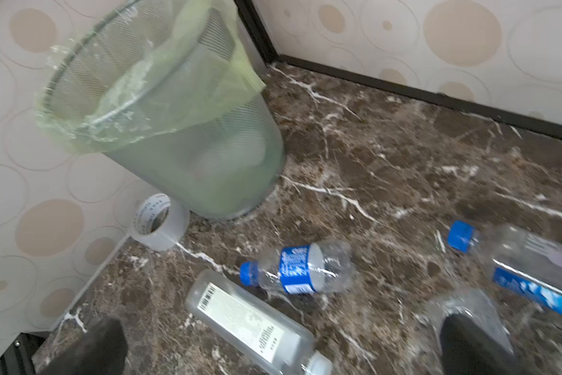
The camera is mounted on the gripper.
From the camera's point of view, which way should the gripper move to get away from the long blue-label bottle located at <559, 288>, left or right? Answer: Left.
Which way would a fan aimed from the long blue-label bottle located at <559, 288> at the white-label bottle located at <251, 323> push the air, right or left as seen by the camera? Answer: Left.
